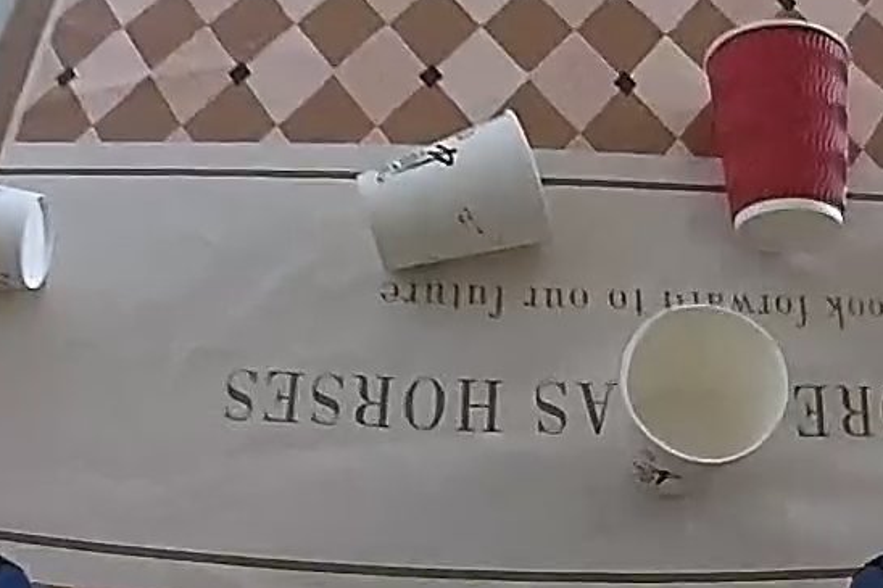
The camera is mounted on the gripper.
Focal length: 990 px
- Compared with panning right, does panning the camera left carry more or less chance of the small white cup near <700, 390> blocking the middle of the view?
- Less
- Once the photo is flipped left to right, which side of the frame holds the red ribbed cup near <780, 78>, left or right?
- Left
